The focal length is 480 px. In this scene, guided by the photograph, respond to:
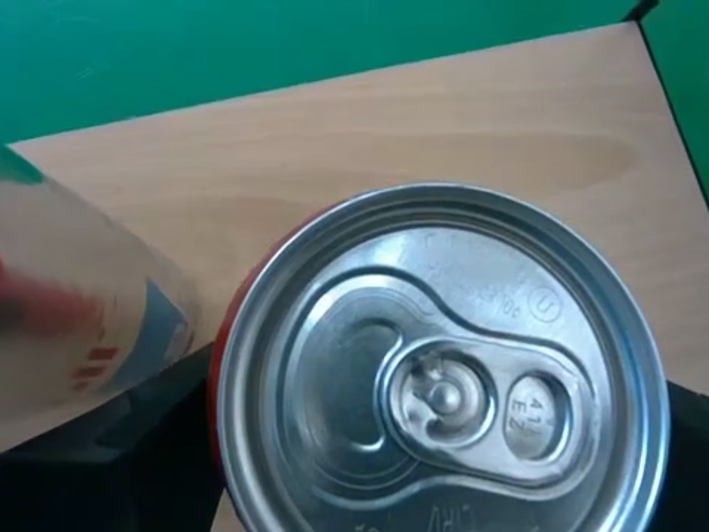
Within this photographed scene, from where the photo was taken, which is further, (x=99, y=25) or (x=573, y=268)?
(x=99, y=25)

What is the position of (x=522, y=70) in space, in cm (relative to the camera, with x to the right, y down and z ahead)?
(7.7, -9.0, 22.0)

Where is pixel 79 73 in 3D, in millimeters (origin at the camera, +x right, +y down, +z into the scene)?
(-142, -100, 245)

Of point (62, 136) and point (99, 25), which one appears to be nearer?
point (62, 136)

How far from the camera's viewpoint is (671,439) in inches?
2.68

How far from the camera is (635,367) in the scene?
71 mm

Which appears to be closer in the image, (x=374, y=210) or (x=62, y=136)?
(x=374, y=210)

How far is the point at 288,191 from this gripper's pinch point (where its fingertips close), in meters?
0.115

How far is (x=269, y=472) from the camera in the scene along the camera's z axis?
0.066 metres

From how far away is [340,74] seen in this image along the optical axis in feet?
0.859

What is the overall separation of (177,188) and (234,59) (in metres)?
0.096

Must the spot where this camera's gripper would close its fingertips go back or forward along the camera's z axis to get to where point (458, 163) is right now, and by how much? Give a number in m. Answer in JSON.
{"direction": "forward", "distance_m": 0.102}

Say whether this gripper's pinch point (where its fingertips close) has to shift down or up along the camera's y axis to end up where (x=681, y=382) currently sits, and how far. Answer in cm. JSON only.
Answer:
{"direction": "down", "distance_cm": 3.0}

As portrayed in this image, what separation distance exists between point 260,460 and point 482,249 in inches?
1.79

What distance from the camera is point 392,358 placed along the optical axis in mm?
70

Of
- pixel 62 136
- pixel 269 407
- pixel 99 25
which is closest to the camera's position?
pixel 269 407

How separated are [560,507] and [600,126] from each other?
20.0 cm

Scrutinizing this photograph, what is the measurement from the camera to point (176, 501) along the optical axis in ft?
0.224

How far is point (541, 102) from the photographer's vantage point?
0.716 ft

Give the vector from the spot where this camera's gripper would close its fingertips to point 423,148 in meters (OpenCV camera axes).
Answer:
(0.021, -0.072, 0.102)

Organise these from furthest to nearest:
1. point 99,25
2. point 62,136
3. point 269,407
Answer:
point 99,25, point 62,136, point 269,407

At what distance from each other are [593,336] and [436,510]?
3.5 cm

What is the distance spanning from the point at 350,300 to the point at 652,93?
221 mm

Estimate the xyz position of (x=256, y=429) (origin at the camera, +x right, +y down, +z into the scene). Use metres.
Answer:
(-0.014, 0.023, 0.067)

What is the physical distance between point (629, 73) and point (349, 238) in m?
0.214

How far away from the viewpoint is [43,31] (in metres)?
0.247

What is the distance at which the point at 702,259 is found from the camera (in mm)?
214
